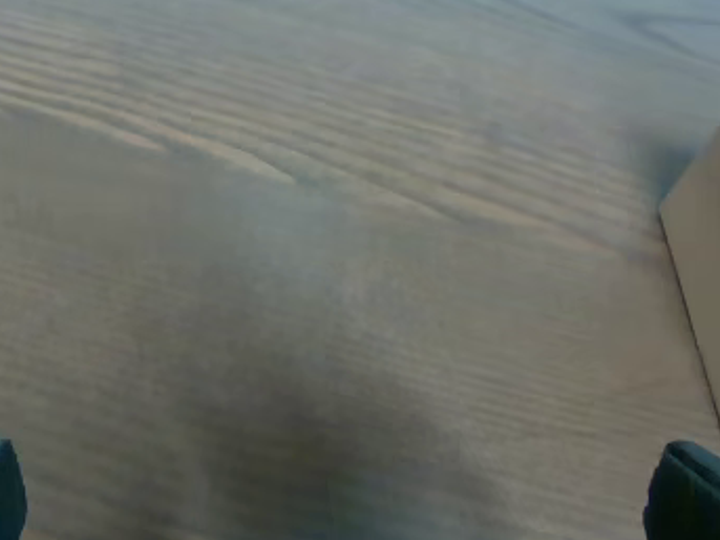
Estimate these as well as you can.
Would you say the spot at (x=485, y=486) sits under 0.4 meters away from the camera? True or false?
True.
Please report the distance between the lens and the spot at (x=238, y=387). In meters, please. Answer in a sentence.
The spot at (x=238, y=387) is at a depth of 0.242 meters.
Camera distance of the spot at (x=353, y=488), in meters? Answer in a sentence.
The spot at (x=353, y=488) is at a depth of 0.229 meters.
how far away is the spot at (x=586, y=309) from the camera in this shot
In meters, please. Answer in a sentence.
The photo places the spot at (x=586, y=309) at a depth of 0.303 meters.
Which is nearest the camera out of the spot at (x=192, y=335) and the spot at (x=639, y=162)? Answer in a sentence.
The spot at (x=192, y=335) and the spot at (x=639, y=162) differ in depth, and the closer of them is the spot at (x=192, y=335).
